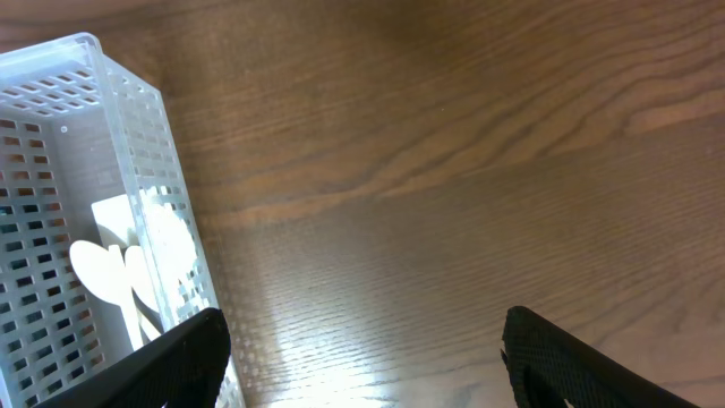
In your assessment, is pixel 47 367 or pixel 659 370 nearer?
pixel 47 367

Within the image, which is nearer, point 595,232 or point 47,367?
point 47,367

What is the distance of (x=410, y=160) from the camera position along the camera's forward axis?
0.32 meters

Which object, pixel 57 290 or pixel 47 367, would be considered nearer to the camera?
pixel 47 367

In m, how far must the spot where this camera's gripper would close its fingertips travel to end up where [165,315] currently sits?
0.19

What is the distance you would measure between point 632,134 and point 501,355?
22.4 cm

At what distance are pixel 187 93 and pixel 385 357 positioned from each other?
28.9cm

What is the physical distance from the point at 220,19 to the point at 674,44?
389mm

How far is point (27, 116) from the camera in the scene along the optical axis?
0.971ft

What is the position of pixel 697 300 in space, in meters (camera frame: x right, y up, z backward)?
(0.297, -0.087, -0.320)

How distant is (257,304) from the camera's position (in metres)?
0.33

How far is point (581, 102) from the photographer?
31.4 centimetres

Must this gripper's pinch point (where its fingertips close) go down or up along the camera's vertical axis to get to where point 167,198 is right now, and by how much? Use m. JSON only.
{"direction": "up", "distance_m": 0.037}

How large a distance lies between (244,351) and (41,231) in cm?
19.0

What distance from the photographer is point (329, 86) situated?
31.6 cm

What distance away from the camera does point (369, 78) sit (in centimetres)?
31.5

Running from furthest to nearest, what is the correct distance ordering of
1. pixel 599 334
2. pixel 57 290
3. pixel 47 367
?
pixel 599 334 > pixel 57 290 > pixel 47 367

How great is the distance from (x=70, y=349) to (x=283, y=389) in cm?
17.4

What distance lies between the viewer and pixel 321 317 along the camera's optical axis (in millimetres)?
325

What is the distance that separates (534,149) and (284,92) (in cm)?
22.0

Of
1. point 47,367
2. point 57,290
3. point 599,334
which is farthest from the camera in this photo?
point 599,334

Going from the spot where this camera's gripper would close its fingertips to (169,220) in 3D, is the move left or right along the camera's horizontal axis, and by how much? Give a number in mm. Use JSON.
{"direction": "left", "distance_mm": 143}

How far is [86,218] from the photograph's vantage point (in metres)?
0.32

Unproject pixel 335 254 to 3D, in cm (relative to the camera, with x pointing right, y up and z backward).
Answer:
(-2.0, -4.6, -32.2)

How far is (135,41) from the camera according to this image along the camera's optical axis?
31.6 centimetres

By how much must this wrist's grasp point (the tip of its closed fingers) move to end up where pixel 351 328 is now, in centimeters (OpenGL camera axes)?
(-0.6, -7.7, -23.0)

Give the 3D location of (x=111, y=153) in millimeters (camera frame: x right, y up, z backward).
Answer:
(-216, 42, -318)
